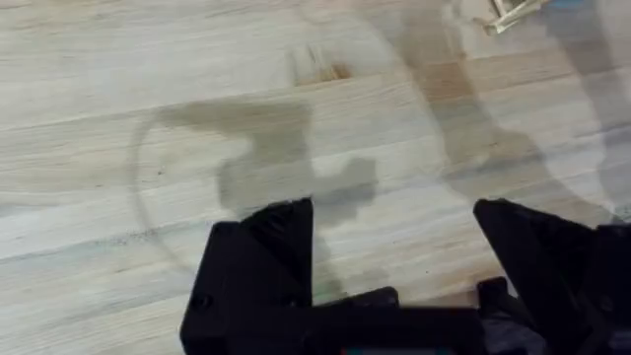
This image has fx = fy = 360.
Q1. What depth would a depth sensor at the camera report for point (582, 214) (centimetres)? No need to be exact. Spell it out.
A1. Fifty-five centimetres.

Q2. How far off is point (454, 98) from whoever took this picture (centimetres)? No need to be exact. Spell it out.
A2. Forty-nine centimetres.

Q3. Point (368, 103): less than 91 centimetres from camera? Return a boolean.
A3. True

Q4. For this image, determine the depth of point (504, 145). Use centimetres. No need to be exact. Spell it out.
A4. Fifty-one centimetres.

